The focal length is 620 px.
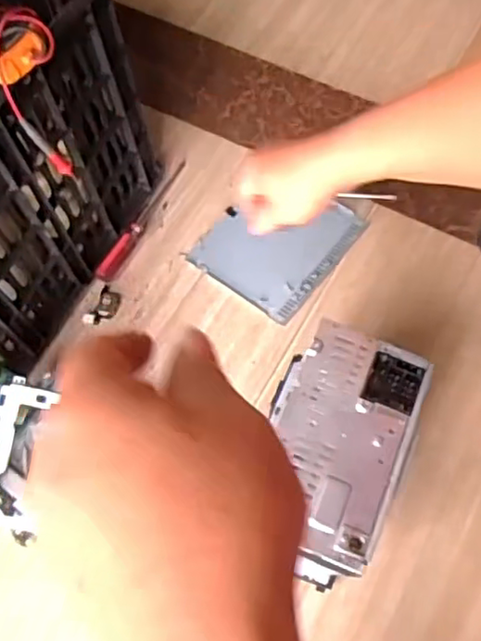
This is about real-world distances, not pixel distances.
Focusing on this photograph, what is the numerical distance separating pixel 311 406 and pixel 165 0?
0.769 m

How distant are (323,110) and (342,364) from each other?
49.4 cm

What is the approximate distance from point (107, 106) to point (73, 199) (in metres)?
0.111

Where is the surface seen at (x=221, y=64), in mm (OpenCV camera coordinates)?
(-24, -367, 920)

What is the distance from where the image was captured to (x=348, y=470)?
1.515ft

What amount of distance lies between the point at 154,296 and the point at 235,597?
64.6 cm

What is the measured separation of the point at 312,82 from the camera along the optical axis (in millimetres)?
898

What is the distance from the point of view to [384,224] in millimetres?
773

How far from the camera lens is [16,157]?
0.586 meters

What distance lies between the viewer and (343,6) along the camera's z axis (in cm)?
97.7

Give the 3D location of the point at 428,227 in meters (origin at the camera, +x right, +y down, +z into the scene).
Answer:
(0.237, -0.116, 0.771)

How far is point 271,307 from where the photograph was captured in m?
0.744

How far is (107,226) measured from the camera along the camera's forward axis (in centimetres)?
78.1

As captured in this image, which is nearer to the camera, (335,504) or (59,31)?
(335,504)

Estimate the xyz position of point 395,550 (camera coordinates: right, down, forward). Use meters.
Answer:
(0.159, 0.236, 0.613)

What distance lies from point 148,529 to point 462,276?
0.673 m

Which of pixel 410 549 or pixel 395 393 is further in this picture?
pixel 410 549

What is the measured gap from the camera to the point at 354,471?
461 millimetres

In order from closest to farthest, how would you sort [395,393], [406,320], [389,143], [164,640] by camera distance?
[164,640]
[389,143]
[395,393]
[406,320]

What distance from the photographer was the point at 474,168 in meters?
0.398

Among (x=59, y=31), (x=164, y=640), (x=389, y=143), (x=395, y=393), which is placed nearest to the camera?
(x=164, y=640)

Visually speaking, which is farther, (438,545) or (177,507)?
(438,545)

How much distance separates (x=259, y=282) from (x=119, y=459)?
606 millimetres
